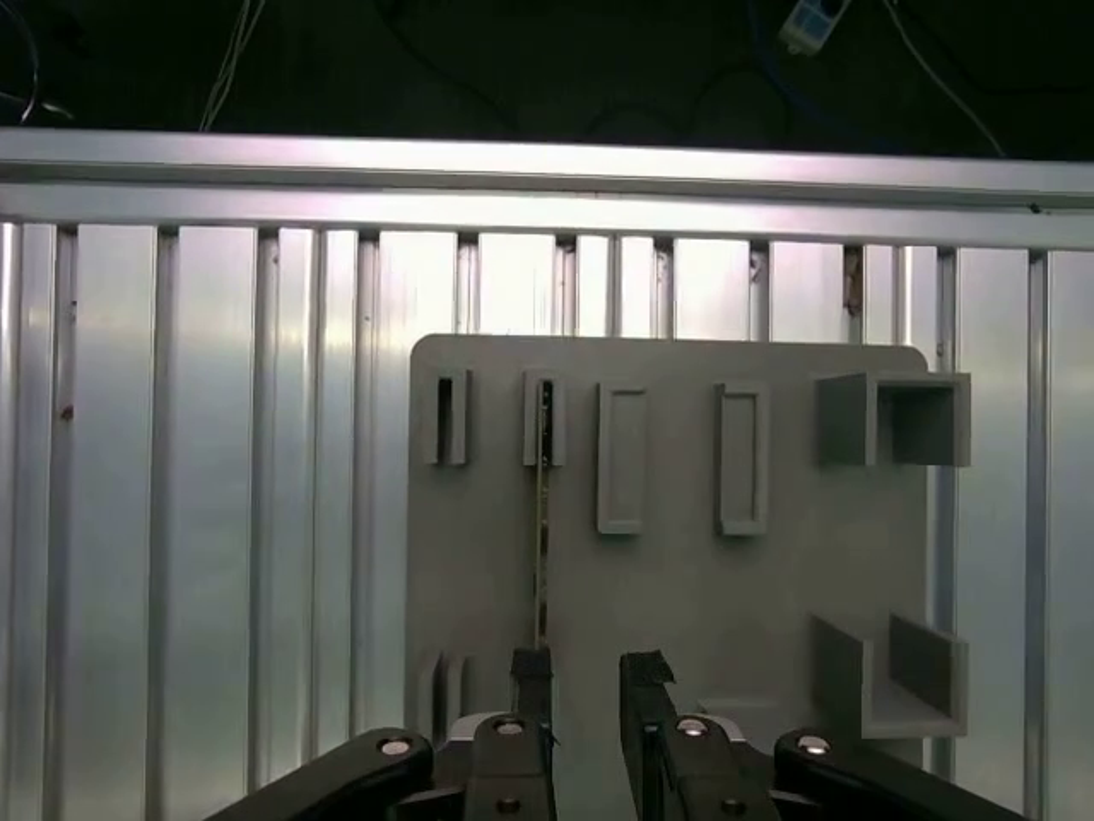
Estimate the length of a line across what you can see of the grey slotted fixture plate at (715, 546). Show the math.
Physical size ≈ 20.5 cm
Edge pixels: (409, 576), (924, 579)
Size in pixels = √((924 − 409)² + (579 − 576)²) = 515 px
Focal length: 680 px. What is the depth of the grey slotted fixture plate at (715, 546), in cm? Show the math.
Distance = focal length × physical size ÷ size in pixels = 680 × 20.5 ÷ 515 = 27.1 cm
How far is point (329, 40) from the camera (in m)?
1.091
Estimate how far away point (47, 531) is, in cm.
26.6
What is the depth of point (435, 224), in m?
0.273
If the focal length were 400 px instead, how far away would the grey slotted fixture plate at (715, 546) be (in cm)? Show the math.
Distance = focal length × physical size ÷ size in pixels = 400 × 20.5 ÷ 515 = 15.9 cm
